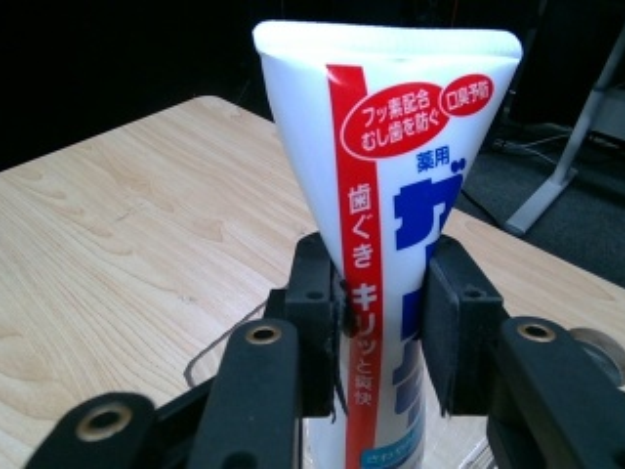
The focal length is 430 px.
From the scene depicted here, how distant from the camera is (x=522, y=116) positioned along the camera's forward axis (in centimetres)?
188.9

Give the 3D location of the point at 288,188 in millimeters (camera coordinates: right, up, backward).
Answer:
(-24, 48, -443)

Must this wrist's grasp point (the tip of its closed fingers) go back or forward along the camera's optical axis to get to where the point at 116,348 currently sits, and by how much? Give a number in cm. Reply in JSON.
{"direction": "forward", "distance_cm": 19.2}

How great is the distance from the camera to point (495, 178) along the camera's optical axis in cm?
163.5

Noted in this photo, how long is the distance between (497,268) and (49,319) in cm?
35.7

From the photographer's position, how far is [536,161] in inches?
67.91

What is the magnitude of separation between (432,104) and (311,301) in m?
0.039

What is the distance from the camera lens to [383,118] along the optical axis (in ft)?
0.227

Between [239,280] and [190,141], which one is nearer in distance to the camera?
[239,280]

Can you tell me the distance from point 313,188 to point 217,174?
397 millimetres

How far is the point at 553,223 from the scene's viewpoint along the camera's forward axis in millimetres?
1415

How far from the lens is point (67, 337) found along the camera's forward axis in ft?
1.021

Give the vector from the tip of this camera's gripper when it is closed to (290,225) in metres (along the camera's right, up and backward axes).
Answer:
(-0.037, 0.017, -0.289)

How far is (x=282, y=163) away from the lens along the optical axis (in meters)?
0.478

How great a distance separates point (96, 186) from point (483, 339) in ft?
1.475

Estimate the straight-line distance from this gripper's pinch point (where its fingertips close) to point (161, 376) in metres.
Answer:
0.229

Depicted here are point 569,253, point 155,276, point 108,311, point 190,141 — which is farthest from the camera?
point 569,253

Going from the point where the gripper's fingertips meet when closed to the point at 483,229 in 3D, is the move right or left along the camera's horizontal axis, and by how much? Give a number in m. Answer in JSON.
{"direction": "right", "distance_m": 0.148}

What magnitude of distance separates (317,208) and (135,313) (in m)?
0.287

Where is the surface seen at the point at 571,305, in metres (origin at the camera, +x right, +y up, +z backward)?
(0.211, -0.058, -0.330)

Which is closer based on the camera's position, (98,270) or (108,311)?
(108,311)

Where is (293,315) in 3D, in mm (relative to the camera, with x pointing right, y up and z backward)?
(-3, -14, -75)

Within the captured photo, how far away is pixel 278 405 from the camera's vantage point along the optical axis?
5.5 centimetres

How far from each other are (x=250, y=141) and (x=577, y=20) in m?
1.645

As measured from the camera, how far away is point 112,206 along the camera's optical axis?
0.419 m

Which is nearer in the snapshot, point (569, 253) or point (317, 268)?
point (317, 268)

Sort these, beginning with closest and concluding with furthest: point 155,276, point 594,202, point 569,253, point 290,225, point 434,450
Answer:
1. point 434,450
2. point 155,276
3. point 290,225
4. point 569,253
5. point 594,202
